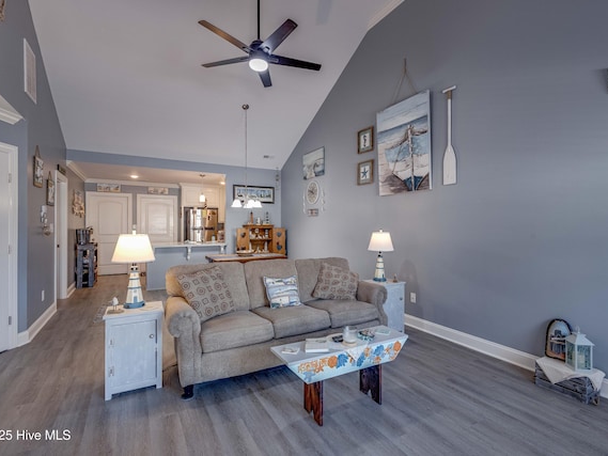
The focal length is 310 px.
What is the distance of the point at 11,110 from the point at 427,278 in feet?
16.0

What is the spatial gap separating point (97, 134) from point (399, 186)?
5338 millimetres

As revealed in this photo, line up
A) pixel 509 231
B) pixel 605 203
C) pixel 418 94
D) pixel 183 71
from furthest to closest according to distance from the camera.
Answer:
pixel 183 71 > pixel 418 94 > pixel 509 231 > pixel 605 203

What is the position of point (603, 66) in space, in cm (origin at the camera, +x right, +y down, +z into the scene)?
(234, -126, 236)

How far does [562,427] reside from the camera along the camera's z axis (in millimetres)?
2002

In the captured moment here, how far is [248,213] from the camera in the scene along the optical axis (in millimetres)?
7394

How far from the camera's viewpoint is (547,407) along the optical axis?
2227 millimetres

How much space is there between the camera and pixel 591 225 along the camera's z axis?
242 centimetres

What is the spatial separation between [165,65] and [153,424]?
4584 millimetres

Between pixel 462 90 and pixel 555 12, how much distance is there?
0.93 m

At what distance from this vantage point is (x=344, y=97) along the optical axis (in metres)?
5.36

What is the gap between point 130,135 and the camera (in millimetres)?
5917

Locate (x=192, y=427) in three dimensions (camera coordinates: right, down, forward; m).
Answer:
(-0.72, 1.30, 2.06)

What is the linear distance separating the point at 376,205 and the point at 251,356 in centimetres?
290

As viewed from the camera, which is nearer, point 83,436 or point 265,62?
point 83,436

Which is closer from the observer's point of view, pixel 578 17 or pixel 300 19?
pixel 578 17

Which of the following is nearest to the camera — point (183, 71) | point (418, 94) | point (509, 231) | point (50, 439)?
point (50, 439)

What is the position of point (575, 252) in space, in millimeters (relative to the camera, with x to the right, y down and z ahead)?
(2261, 204, 2522)

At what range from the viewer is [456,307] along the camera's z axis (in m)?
3.48

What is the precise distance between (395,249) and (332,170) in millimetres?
2072

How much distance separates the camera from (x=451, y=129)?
348cm

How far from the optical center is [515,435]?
6.35 feet
